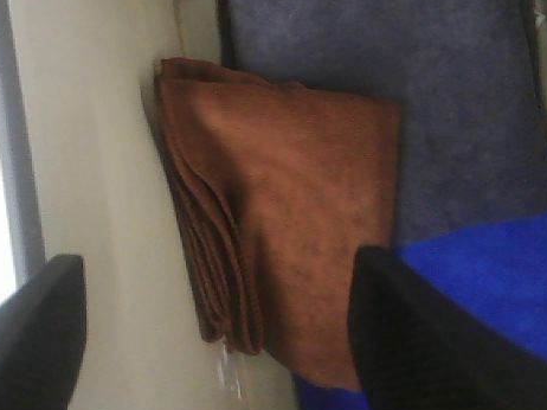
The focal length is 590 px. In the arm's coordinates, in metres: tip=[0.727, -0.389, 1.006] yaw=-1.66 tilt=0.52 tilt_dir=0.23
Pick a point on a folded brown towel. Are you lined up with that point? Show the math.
Folded brown towel: pixel (289, 226)
Where the gripper would land: (268, 248)
Offset right in the picture ≈ 0.011 m
Offset up in the picture ≈ 0.011 m
Picture right, in the arm's axes = (cos(yaw), sin(yaw)) = (cos(-1.66), sin(-1.66)) = (-0.089, -0.996)
Picture up, in the arm's axes = (-sin(yaw), cos(yaw)) = (0.996, -0.089)
Move = offset right · picture right + offset up · picture up = 0.011 · (-0.089, -0.996) + 0.011 · (0.996, -0.089) = (0.010, -0.012) m
New position = tip + move = (0.727, -0.389) + (0.010, -0.012) = (0.737, -0.401) m
Length of the move = √(0.010² + (-0.012)²) = 0.016 m
Lined up (within 0.02 m)? 0.016 < 0.02, so yes
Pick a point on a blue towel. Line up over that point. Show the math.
Blue towel: pixel (495, 305)
Where the gripper would land: (268, 248)
Offset right in the picture ≈ 0.117 m
Offset up in the picture ≈ -0.030 m
Picture right, in the arm's axes = (cos(yaw), sin(yaw)) = (cos(-1.66), sin(-1.66)) = (-0.089, -0.996)
Picture up, in the arm's axes = (-sin(yaw), cos(yaw)) = (0.996, -0.089)
Move = offset right · picture right + offset up · picture up = 0.117 · (-0.089, -0.996) + (-0.030) · (0.996, -0.089) = (-0.040, -0.114) m
New position = tip + move = (0.727, -0.389) + (-0.040, -0.114) = (0.687, -0.503) m
Length of the move = √((-0.040)² + (-0.114)²) = 0.121 m
Lined up already (within 0.02 m)? 0.121 ≥ 0.02, so no
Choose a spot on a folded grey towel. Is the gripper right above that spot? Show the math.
Folded grey towel: pixel (390, 32)
Where the gripper would land: (268, 248)
Offset right in the picture ≈ 0.067 m
Offset up in the picture ≈ 0.117 m
Picture right, in the arm's axes = (cos(yaw), sin(yaw)) = (cos(-1.66), sin(-1.66)) = (-0.089, -0.996)
Picture up, in the arm's axes = (-sin(yaw), cos(yaw)) = (0.996, -0.089)
Move = offset right · picture right + offset up · picture up = 0.067 · (-0.089, -0.996) + 0.117 · (0.996, -0.089) = (0.111, -0.077) m
New position = tip + move = (0.727, -0.389) + (0.111, -0.077) = (0.838, -0.466) m
Length of the move = √(0.111² + (-0.077)²) = 0.135 m
Lined up (within 0.02 m)? 0.135 ≥ 0.02, so no
